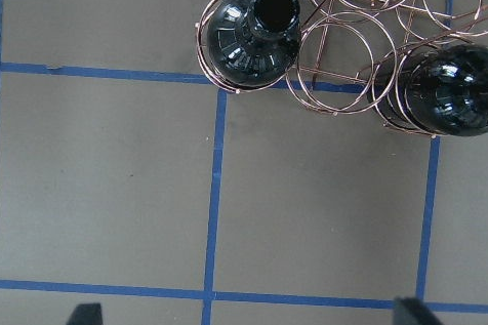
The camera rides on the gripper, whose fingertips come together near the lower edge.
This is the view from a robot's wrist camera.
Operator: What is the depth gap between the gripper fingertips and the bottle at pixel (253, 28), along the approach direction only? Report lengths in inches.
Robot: 4.6 in
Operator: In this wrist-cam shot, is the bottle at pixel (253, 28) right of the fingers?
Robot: yes
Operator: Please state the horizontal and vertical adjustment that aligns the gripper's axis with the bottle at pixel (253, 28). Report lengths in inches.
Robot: right 0.5 in; up 4.3 in
